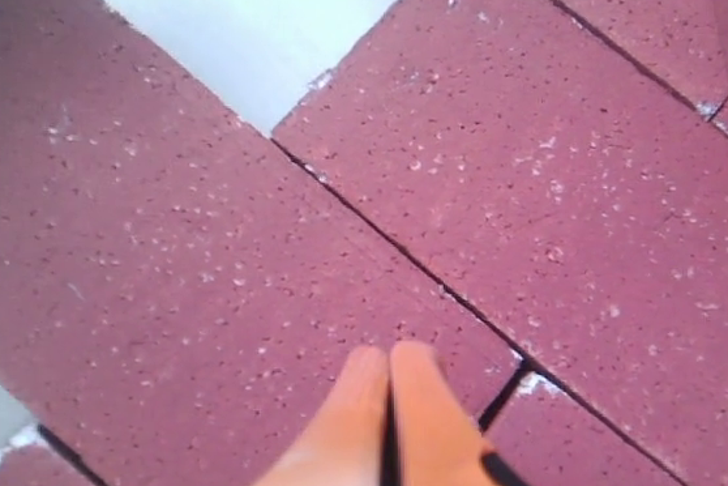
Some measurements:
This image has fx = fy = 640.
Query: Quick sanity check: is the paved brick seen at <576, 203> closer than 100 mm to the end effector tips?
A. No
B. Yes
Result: A
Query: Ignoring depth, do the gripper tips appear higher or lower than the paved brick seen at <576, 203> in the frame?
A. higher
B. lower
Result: B
